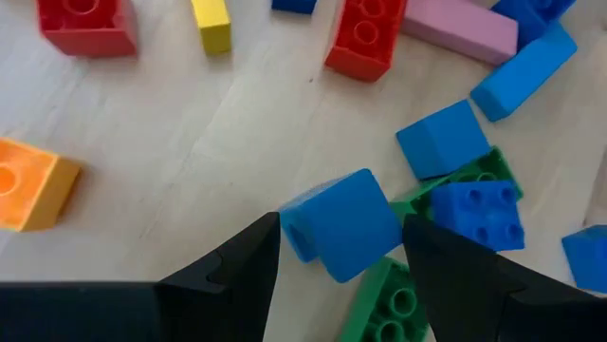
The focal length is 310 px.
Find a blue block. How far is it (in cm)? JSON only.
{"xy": [443, 142], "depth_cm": 15.1}
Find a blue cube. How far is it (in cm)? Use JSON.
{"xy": [475, 210], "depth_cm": 13.5}
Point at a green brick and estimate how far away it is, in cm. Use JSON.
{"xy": [386, 318], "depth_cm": 14.5}
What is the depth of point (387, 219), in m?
0.107
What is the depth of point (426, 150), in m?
0.158
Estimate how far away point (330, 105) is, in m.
0.172
